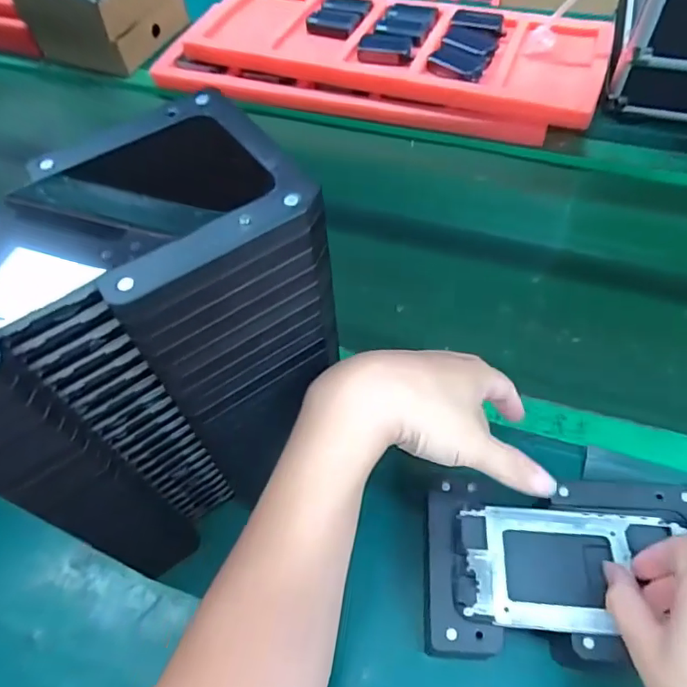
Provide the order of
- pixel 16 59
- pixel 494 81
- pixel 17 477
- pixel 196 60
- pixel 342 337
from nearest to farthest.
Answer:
pixel 17 477 → pixel 342 337 → pixel 494 81 → pixel 196 60 → pixel 16 59

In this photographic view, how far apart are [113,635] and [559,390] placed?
1.356 feet

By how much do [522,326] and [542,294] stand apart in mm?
46

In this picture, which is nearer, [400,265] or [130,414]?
[130,414]

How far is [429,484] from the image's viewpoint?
0.38 m

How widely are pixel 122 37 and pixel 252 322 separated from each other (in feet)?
2.47

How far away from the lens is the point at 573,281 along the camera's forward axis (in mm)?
550

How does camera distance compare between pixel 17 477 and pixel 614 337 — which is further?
pixel 614 337

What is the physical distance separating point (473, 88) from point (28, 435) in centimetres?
64.0

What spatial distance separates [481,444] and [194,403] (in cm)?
15.8

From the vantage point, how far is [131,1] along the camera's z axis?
80.0 cm

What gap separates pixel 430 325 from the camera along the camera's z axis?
1.753 feet

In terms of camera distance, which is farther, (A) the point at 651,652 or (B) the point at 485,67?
(B) the point at 485,67

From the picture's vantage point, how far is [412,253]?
565 millimetres

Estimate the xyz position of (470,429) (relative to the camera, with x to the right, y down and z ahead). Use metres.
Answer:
(0.070, 0.047, 0.290)

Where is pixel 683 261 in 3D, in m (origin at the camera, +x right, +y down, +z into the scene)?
(0.373, -0.089, 0.578)

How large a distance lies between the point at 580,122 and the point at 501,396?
1.444 feet

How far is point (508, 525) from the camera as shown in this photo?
0.36 metres

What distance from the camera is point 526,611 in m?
0.33

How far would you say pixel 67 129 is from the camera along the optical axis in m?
0.80

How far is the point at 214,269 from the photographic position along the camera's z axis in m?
0.23

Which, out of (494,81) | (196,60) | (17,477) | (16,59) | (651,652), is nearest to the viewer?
(17,477)

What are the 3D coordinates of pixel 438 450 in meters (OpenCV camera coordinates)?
(0.051, 0.057, 0.281)
